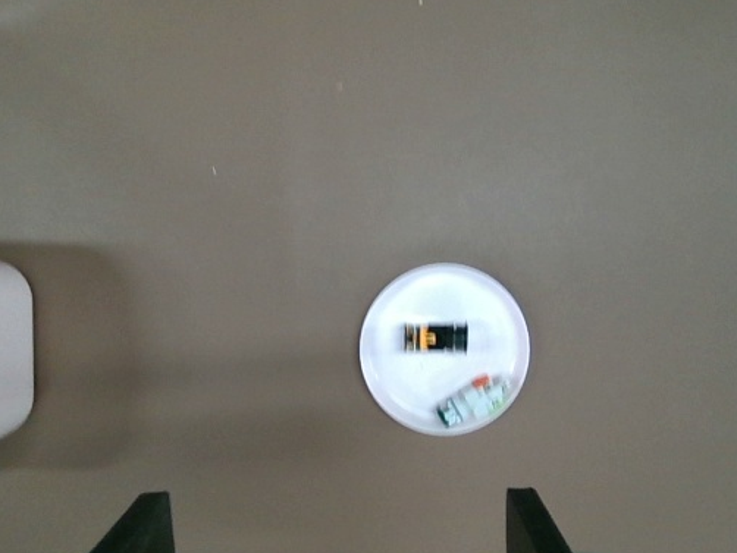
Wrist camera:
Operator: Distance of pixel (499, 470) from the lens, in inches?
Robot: 24.9
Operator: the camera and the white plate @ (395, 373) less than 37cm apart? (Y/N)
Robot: N
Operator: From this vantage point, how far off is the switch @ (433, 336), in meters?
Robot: 0.631
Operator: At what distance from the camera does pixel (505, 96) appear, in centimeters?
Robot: 63.0
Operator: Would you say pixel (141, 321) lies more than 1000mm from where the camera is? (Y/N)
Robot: N
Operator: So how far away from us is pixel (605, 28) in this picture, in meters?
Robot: 0.626
